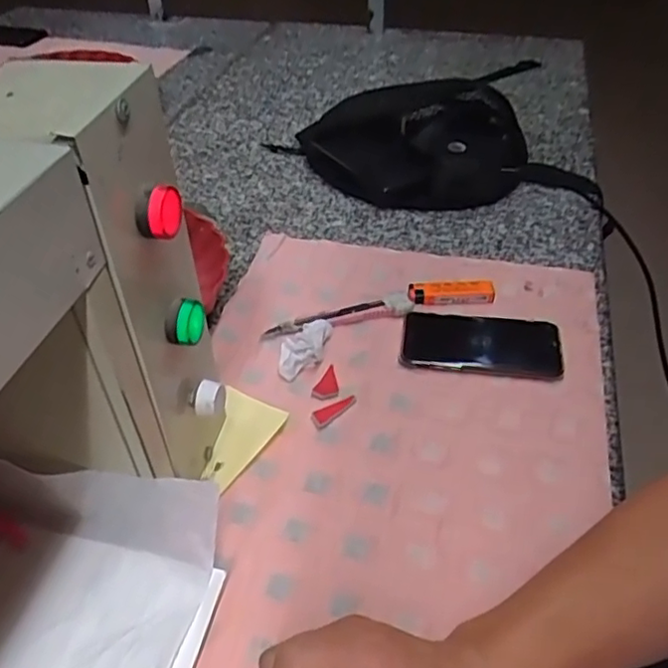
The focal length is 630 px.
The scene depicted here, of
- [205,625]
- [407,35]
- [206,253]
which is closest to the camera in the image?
[205,625]

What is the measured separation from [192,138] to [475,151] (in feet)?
1.335

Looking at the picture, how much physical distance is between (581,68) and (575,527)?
899 millimetres

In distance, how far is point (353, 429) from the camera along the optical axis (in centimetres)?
50.1

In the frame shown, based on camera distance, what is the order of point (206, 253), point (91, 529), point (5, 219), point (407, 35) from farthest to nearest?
point (407, 35), point (206, 253), point (91, 529), point (5, 219)

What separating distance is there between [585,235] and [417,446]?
1.176 feet

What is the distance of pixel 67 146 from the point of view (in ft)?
0.871

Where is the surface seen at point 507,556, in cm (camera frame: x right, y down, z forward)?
(11.3, 14.5, 41.4)

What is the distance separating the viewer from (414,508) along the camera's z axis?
447 mm

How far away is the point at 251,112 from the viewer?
0.959 m

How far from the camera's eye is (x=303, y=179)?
0.803 meters

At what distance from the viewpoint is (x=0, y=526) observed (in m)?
0.425

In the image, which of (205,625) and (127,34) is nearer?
(205,625)

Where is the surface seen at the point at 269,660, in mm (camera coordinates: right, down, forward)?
(-30, 155, 301)

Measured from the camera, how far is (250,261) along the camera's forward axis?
2.231 feet

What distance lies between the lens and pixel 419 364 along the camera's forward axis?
1.801ft

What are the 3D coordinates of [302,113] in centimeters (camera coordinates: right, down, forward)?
(-4.7, -33.4, 96.2)

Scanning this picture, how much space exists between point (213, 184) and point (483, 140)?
33.9 cm

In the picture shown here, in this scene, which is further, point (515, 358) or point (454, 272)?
point (454, 272)

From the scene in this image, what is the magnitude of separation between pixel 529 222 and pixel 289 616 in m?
0.510

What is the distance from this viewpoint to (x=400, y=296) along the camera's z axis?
1.985 ft

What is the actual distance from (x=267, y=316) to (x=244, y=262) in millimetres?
92

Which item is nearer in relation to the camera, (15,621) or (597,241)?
(15,621)
